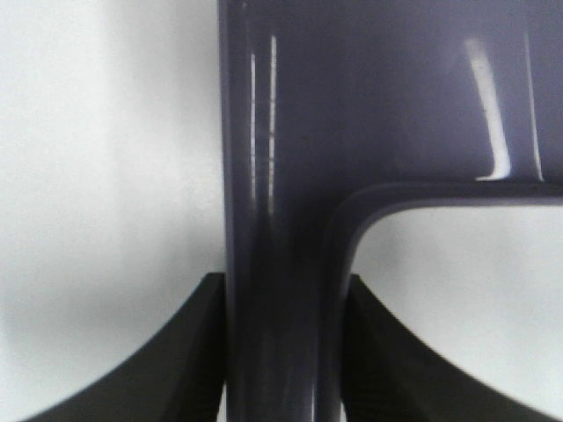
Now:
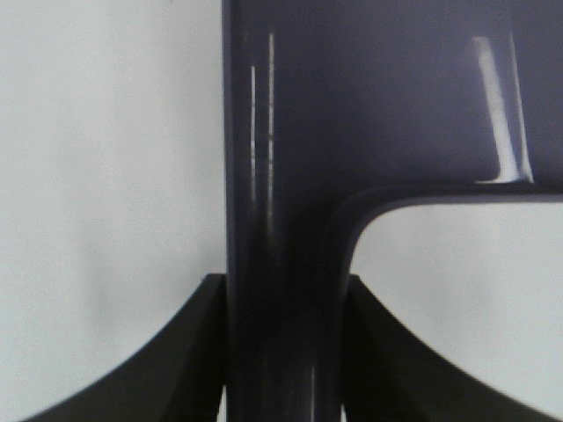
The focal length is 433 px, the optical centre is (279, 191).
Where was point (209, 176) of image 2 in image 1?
[193, 84]
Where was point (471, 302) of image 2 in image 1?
out of view
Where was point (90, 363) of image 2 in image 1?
[31, 366]
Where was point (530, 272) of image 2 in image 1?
out of view
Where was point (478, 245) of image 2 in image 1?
out of view
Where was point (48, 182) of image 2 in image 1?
out of view
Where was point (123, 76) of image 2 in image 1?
out of view
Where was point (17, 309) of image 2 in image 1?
out of view
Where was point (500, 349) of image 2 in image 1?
out of view
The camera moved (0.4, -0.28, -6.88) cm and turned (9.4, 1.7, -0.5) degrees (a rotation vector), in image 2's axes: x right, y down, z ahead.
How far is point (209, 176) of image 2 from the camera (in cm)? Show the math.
In image 1: (193, 84)
Lens distortion: small
Corrected for the turn = (193, 84) rotated by (-9.4, -1.7, 0.5) degrees = (183, 156)
Parallax in x = 183 - 209 = -26 px
Pixels from centre = 183 - 279 = -96 px
Depth = (focal length * move right - pixels from centre * move ahead) / parallax = (433 * 0.4 - (-96) * (-6.88)) / (-26) = (173.2 - 660.48) / (-26) = -487.28 / (-26) = 18.7 cm
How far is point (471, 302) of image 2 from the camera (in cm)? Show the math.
In image 1: out of view, so can't triangulate
Depth: about 19.4 cm
